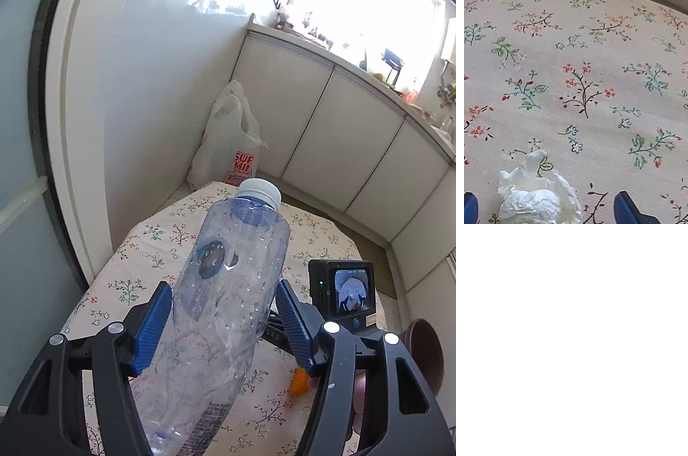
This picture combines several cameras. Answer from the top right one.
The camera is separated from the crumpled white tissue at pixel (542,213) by 11.3 cm.
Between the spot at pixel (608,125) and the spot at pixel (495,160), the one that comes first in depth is the spot at pixel (495,160).
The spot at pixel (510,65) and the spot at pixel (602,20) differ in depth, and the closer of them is the spot at pixel (510,65).
